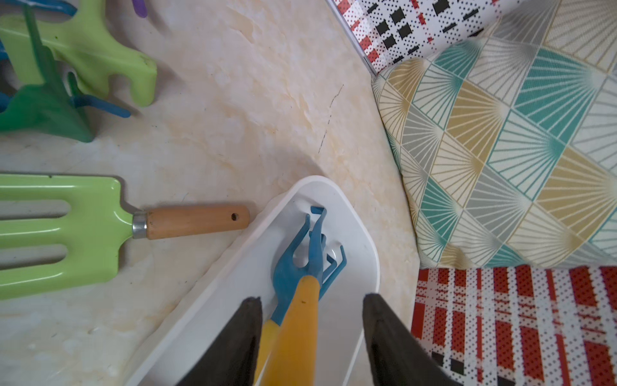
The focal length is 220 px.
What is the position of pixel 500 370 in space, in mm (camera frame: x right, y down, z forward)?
(318, 283, 361)

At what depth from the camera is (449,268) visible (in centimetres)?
50.4

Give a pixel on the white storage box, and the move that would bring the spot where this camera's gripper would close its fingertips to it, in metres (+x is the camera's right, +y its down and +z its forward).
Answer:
(333, 192), offset (0.025, -0.048, 0.142)

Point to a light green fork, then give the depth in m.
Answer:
(67, 230), 0.146 m

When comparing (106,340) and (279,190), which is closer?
(106,340)

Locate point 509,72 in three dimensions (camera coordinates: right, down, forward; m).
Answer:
(0.272, -0.149, 0.293)

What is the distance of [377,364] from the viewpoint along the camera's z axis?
0.08m

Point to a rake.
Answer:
(302, 321)

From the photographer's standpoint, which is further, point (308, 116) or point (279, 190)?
point (308, 116)

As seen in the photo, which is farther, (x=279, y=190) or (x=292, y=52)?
(x=292, y=52)

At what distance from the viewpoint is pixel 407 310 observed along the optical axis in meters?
0.42

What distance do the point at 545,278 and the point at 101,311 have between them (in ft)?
2.04

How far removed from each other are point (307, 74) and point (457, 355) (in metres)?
0.54

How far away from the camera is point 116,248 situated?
15.8 cm

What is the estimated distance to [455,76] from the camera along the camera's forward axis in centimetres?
34.0

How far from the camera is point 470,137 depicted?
1.080ft

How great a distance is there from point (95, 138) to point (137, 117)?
33 millimetres

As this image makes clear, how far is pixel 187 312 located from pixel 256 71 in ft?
0.82

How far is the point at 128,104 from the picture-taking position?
0.18 metres

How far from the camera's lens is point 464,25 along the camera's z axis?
0.40 m
